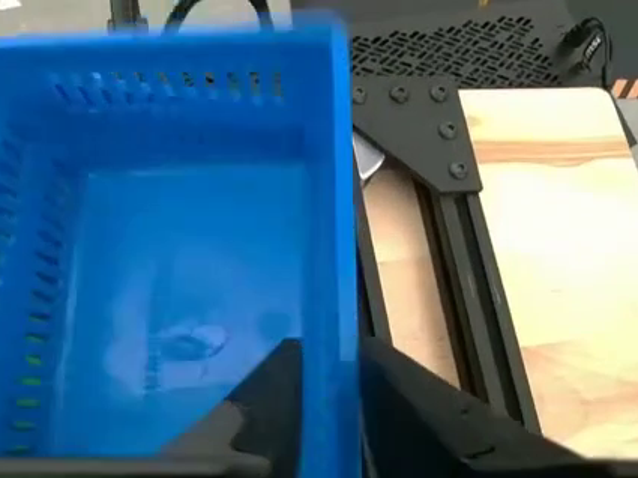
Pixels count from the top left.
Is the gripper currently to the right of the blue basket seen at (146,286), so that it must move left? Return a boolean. True
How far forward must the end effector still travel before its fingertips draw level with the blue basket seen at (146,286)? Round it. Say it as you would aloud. Eight centimetres
